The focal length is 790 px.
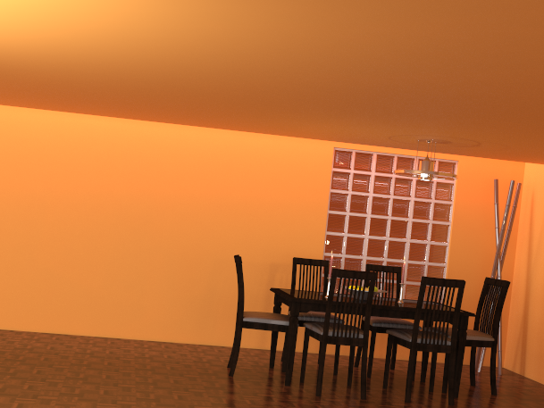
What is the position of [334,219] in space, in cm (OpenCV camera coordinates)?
(52, 13, 662)

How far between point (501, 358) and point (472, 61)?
4028mm

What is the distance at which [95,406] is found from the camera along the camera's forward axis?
404cm

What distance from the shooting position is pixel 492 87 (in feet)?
11.5

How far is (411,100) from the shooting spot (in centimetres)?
401

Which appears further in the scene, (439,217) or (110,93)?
(439,217)

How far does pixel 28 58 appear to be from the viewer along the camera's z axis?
3.76m

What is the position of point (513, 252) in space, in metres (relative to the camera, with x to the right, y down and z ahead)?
(2.05, 0.42, 6.88)

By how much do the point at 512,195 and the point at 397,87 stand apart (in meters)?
3.10

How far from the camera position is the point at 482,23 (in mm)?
2516

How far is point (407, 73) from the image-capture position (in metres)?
3.37

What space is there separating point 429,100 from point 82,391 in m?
2.43

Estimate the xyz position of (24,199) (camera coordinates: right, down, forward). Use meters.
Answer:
(-1.95, -0.04, 6.15)

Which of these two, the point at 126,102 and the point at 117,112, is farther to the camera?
the point at 117,112

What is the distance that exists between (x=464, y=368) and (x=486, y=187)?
1.53m

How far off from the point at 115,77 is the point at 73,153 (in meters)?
2.29

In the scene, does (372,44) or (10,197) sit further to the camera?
(10,197)

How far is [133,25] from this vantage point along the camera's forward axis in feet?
9.56

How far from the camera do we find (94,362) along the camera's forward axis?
17.1 feet

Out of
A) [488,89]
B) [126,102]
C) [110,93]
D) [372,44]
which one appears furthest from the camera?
[126,102]

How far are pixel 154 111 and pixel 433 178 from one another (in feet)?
6.65

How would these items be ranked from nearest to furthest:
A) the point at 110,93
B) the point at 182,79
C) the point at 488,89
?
1. the point at 488,89
2. the point at 182,79
3. the point at 110,93

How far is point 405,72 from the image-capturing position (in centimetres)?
335
